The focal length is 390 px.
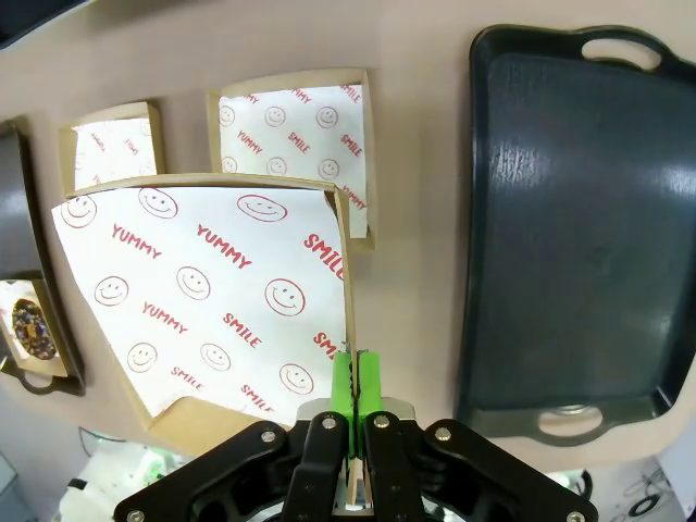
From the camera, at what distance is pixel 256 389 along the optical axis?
175 mm

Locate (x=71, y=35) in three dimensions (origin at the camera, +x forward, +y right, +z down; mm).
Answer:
(299, -307, -260)

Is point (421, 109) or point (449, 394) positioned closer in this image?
point (421, 109)

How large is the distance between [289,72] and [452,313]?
0.26 metres

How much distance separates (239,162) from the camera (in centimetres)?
32.8

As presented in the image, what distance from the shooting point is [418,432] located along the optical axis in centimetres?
10.1

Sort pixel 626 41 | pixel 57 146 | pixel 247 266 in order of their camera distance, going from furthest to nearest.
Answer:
1. pixel 57 146
2. pixel 626 41
3. pixel 247 266

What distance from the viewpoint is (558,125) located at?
28.1cm

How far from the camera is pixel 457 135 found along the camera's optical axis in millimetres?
303

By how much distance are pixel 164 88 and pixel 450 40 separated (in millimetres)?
259

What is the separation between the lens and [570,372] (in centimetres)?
36.4

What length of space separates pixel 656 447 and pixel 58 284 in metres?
0.85

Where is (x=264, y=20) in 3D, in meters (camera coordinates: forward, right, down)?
(0.285, -0.072, -0.214)

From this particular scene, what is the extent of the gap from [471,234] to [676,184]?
0.22m

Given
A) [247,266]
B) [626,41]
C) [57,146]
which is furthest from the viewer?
[57,146]

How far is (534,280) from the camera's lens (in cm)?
33.2

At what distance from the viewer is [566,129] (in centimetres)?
28.1

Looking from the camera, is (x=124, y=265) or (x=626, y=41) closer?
(x=124, y=265)

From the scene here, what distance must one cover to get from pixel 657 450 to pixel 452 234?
1.539 ft

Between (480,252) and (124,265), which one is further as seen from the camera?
(480,252)

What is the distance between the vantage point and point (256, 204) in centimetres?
13.3

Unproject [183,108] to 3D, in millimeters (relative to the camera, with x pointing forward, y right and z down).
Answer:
(321, -153, -150)

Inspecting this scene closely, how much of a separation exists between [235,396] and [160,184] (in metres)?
0.10
